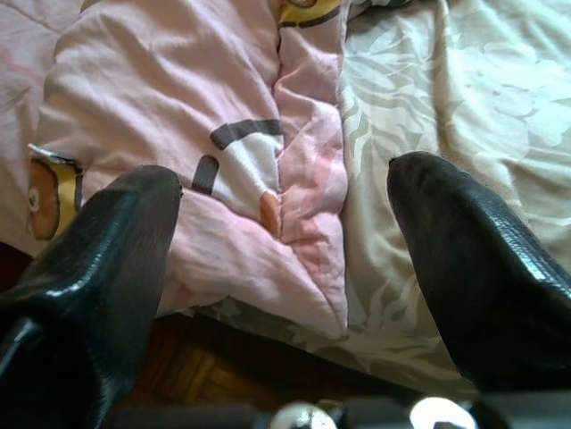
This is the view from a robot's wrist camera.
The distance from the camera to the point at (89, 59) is 210 mm.
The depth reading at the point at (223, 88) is 210 mm.
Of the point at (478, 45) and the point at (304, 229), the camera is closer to the point at (304, 229).
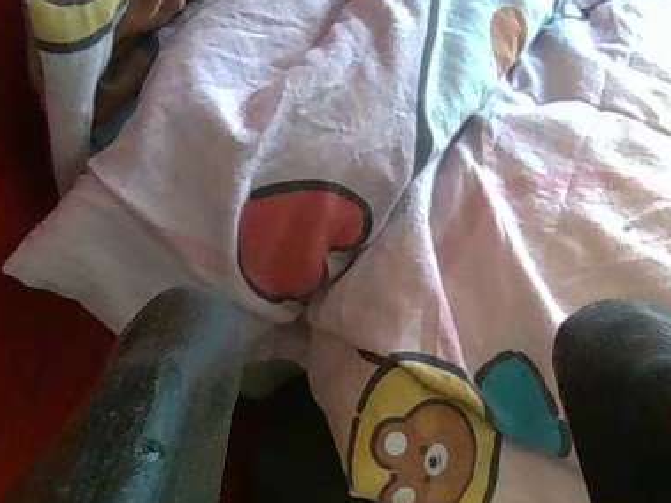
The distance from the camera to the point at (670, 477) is 69 mm.
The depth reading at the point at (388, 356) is 290 mm.
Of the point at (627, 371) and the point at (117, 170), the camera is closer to the point at (627, 371).
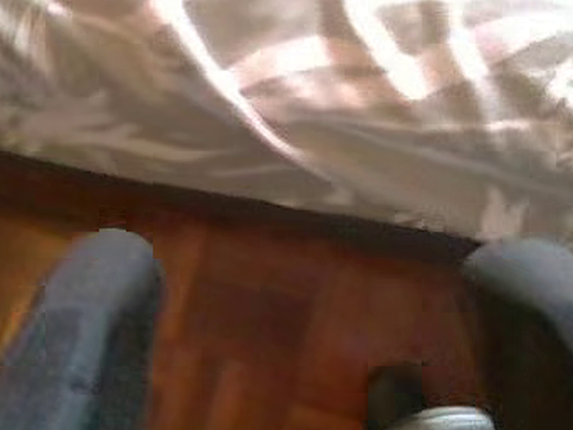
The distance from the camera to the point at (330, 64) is 302 mm.
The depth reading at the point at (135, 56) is 322 mm.
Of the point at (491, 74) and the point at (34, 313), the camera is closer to the point at (34, 313).
